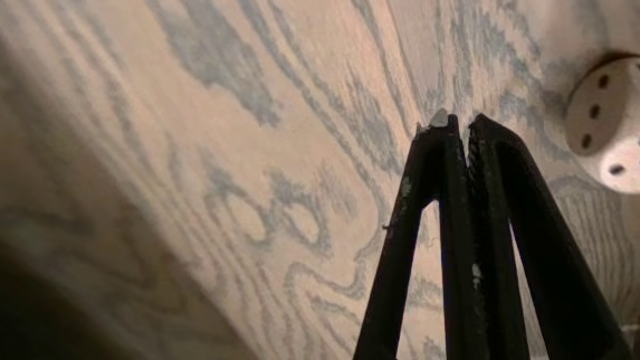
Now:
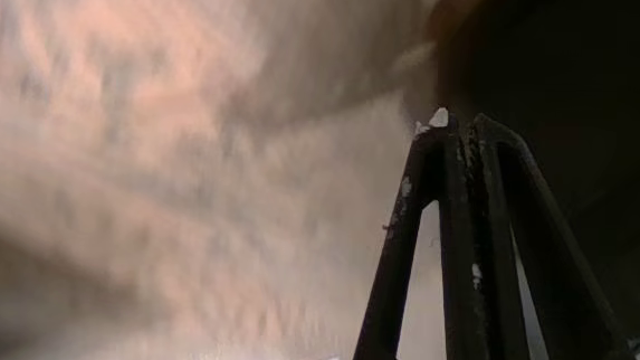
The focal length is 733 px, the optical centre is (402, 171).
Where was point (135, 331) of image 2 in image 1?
out of view
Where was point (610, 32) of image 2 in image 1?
out of view
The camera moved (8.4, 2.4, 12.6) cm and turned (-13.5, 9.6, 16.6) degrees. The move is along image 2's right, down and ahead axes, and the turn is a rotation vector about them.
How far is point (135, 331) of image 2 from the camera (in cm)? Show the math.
Same point in image 1: out of view, so can't triangulate
Depth ≈ 70.2 cm
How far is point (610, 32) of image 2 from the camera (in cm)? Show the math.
Same point in image 1: out of view, so can't triangulate
Depth ≈ 36.5 cm
